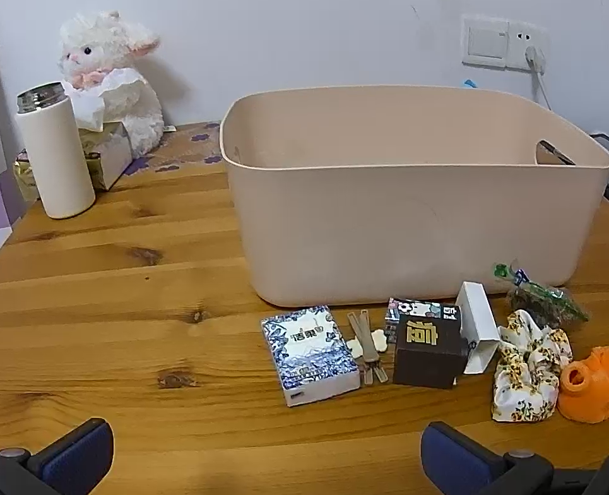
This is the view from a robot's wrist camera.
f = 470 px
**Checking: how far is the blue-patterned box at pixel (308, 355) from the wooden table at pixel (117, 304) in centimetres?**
18.4

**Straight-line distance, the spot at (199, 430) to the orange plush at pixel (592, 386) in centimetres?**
25.2

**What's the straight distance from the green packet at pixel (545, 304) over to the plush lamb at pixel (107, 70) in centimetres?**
61.9

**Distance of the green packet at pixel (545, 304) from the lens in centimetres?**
30.2

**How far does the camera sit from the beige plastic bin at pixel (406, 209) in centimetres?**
29.9

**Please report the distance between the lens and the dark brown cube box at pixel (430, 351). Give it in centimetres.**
27.5

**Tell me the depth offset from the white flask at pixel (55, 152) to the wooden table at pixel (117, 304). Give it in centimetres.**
-9.8

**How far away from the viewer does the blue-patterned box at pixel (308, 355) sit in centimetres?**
28.9

